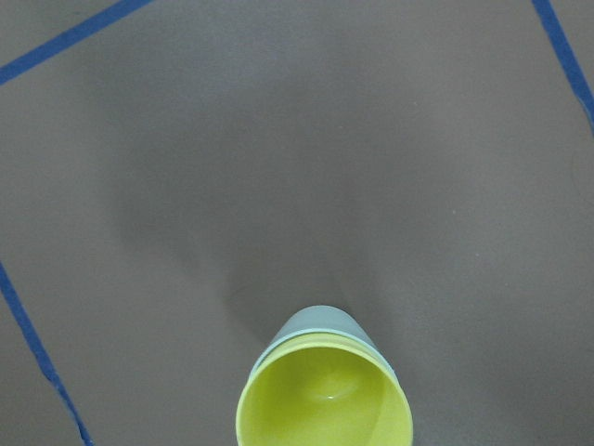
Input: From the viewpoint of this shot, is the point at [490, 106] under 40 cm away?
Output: yes
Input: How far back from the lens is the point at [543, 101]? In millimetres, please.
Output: 273 mm
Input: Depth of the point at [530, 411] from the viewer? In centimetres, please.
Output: 28.6 cm
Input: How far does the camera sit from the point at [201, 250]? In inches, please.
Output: 11.5 in
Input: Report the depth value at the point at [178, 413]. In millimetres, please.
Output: 299 mm
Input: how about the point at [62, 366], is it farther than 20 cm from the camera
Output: yes
